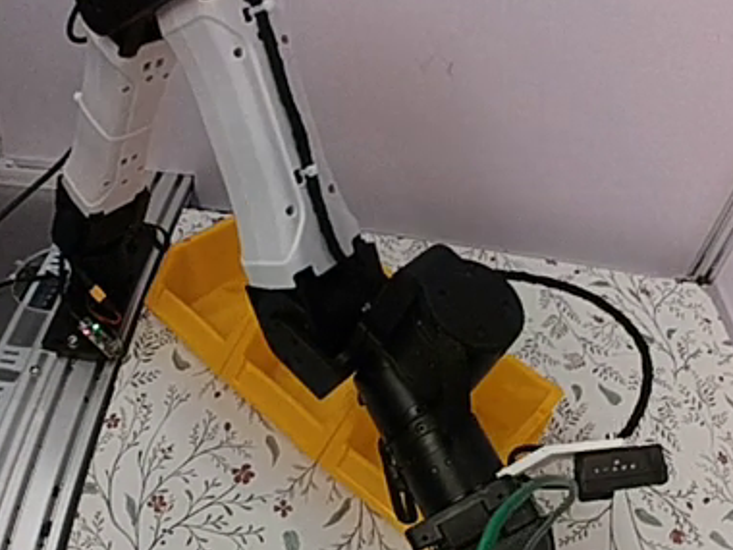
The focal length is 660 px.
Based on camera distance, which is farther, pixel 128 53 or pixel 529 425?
pixel 529 425

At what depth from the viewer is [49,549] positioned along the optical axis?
1.468 ft

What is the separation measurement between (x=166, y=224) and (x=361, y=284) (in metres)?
0.433

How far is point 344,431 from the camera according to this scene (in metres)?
0.508

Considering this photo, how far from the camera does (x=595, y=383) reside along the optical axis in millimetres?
663

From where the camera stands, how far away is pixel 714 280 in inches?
33.74

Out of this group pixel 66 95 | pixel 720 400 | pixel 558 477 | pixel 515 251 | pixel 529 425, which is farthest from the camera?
pixel 515 251

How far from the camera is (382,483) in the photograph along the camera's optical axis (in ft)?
1.618

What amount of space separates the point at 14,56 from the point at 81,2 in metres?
0.438

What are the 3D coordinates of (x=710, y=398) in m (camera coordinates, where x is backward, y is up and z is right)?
(-0.668, -0.139, 0.390)

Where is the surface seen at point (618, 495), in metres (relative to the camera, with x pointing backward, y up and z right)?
(-0.557, -0.205, 0.232)

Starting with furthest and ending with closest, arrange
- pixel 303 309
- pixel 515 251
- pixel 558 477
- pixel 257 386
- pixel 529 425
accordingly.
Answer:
pixel 515 251
pixel 257 386
pixel 529 425
pixel 303 309
pixel 558 477

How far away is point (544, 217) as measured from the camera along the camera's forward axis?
0.854 metres

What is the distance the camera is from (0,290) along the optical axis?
636mm

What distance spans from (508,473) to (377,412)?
0.086 m

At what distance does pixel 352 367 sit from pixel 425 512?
0.094 metres

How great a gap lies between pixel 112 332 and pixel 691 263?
783 mm

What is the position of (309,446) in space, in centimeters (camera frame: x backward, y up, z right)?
(-52.4, -13.9, -4.8)

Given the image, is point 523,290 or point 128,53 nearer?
point 128,53

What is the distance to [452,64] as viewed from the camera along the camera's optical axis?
0.722 metres

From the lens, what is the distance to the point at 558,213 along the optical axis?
847 mm

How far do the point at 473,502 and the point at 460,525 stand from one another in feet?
0.047
